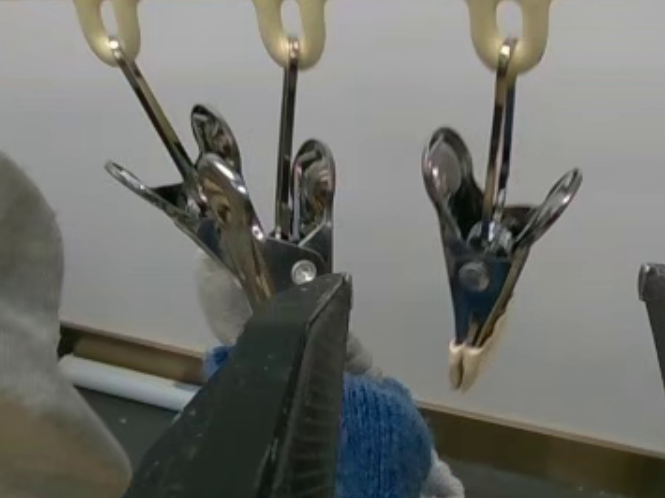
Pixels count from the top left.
Q1. How much distance separates the camera from the spot at (326, 412)?
A1. About 86 millimetres

Q2. How much distance separates the camera from the spot at (38, 322)?
A2. About 285 millimetres

Q3. How much distance separates the camera from the spot at (10, 367)?
A3. About 275 millimetres

